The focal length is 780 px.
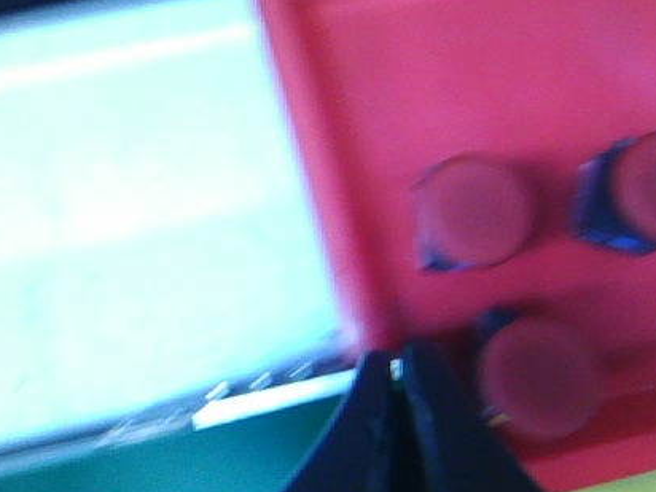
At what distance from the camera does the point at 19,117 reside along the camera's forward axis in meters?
0.34

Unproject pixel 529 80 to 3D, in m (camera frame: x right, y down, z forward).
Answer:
(0.086, -0.070, 0.325)

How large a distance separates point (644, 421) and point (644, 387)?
0.074 feet

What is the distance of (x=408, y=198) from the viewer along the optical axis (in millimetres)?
325

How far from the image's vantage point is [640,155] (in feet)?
0.82

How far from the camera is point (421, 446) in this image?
87mm

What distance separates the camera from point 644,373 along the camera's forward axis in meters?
0.32

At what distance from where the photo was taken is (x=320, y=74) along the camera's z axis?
315 millimetres

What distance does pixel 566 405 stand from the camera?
0.24 metres

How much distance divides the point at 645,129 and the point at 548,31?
5.9 centimetres

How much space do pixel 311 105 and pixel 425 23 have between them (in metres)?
0.07

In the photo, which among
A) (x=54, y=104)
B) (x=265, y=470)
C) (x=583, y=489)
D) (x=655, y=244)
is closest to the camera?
(x=655, y=244)

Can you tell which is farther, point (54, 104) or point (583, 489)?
point (54, 104)

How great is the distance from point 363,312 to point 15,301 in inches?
5.70

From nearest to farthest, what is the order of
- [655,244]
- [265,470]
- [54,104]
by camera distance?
[655,244]
[265,470]
[54,104]

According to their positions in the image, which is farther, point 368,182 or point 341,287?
point 368,182

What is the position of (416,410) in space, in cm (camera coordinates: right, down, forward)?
(1.1, 1.9, 9.4)

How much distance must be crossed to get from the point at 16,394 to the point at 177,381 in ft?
0.21

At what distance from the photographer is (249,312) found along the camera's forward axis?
12.97 inches

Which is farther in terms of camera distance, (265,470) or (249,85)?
(249,85)

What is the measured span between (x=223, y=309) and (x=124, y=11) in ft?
0.44

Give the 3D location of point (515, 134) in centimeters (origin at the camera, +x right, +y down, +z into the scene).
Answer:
(7.9, -4.7, 32.4)

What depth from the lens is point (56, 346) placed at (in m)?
0.33
